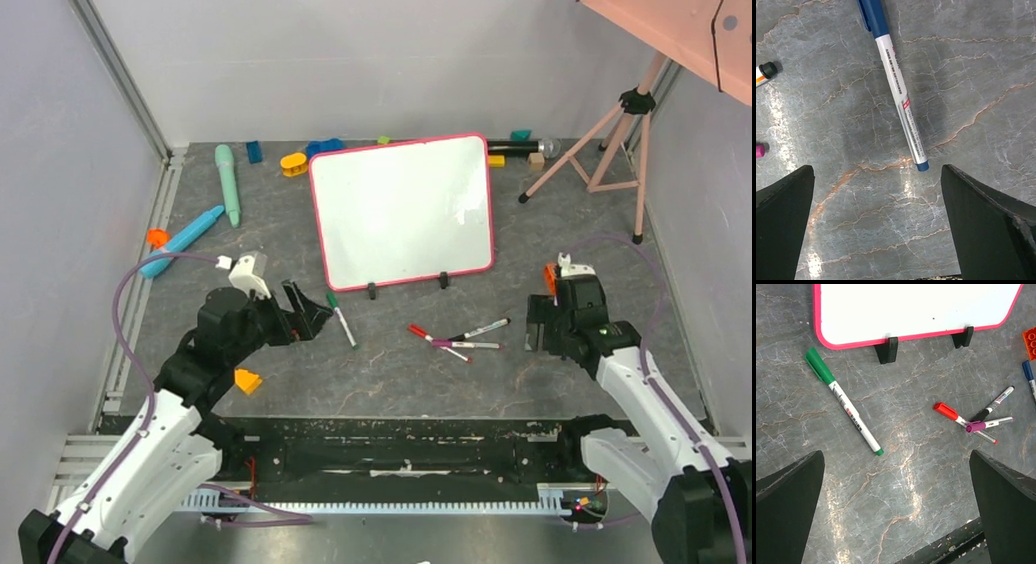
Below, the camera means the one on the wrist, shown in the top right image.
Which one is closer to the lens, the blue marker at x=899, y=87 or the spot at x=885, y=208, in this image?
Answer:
blue marker at x=899, y=87
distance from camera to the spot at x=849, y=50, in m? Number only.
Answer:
0.172
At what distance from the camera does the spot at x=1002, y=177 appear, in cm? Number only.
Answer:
21.0
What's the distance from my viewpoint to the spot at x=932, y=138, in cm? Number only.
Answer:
19.5
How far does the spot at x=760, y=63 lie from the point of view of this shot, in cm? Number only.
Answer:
16.9
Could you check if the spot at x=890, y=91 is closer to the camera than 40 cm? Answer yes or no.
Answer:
Yes.
